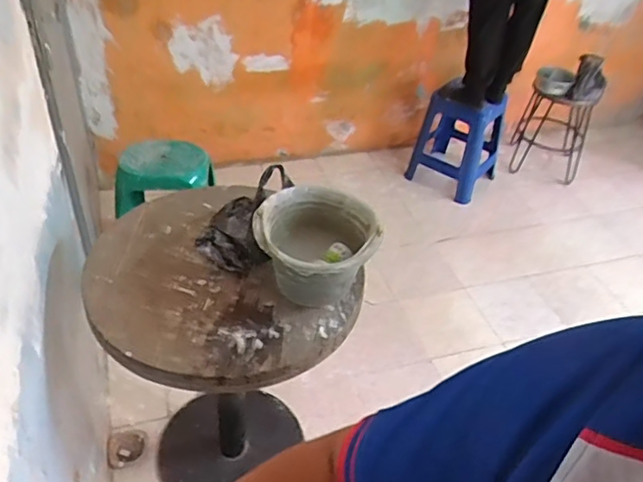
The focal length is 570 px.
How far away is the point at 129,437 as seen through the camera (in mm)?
1736

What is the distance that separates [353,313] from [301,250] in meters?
0.181

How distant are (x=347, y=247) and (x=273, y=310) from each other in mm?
201

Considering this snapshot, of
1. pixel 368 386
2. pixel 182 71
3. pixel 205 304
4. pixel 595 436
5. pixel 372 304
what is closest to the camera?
pixel 595 436

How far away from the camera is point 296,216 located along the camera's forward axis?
47.75 inches

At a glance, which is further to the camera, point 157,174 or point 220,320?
point 157,174

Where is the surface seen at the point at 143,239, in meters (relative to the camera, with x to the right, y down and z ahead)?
(-0.407, -0.003, 1.295)

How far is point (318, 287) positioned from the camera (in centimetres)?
109.7

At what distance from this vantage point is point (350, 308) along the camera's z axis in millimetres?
1197

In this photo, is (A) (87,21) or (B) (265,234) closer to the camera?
(B) (265,234)

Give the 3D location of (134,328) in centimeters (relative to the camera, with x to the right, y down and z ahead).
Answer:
(-35.7, 16.8, 108.4)

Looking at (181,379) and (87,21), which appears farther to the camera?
(87,21)

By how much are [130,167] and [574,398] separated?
2.050 metres

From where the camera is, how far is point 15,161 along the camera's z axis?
1.124 m

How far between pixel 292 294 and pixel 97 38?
6.270ft

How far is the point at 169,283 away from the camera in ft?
3.920

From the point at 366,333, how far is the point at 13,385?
145.2 centimetres

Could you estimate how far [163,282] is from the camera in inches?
46.95

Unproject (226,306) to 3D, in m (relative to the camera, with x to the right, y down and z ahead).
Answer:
(-0.194, 0.134, 1.165)

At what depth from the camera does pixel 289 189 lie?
122.0 cm

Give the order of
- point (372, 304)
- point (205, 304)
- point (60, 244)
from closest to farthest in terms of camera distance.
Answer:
1. point (205, 304)
2. point (60, 244)
3. point (372, 304)

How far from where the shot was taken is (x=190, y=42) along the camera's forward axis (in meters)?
2.739

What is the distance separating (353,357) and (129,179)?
1069mm
